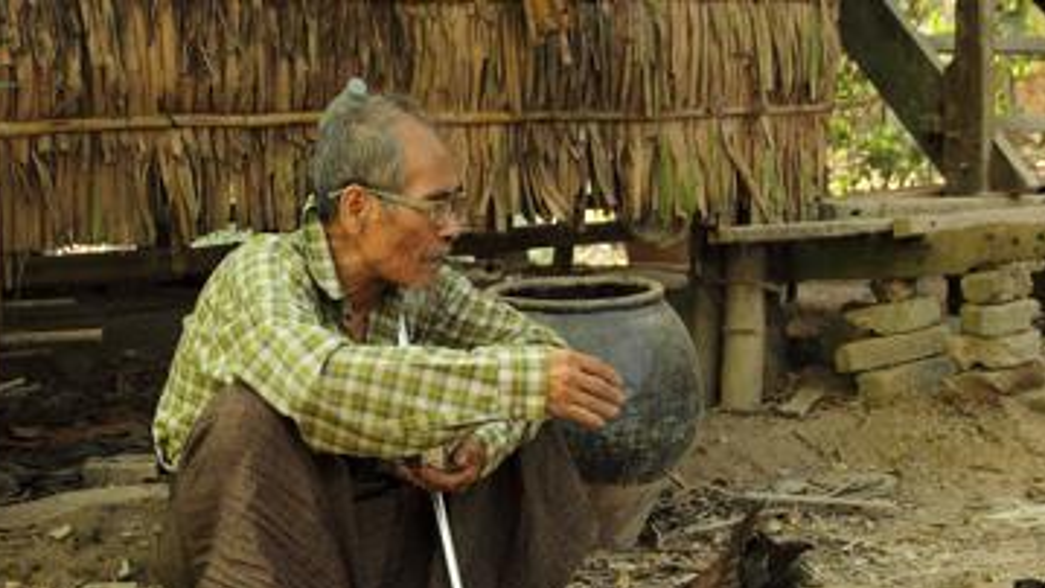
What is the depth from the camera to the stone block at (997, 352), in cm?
689.1
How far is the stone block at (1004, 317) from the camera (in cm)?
687.1
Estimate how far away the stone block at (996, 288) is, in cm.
684.6
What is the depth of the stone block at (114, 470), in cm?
560.9
